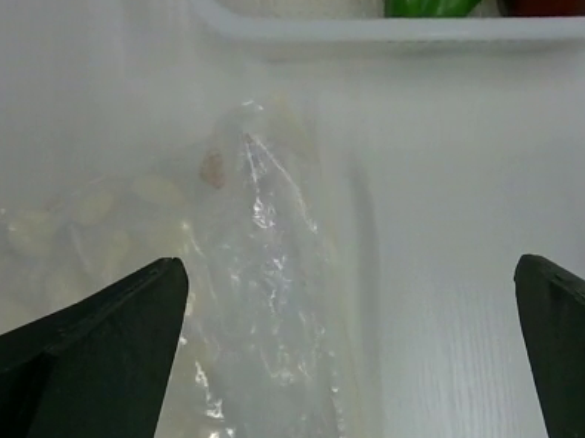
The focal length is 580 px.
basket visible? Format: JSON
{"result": true}
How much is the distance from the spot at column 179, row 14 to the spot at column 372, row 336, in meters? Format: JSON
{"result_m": 0.267}
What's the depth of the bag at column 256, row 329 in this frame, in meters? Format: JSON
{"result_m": 0.380}
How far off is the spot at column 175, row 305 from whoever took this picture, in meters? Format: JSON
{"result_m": 0.147}
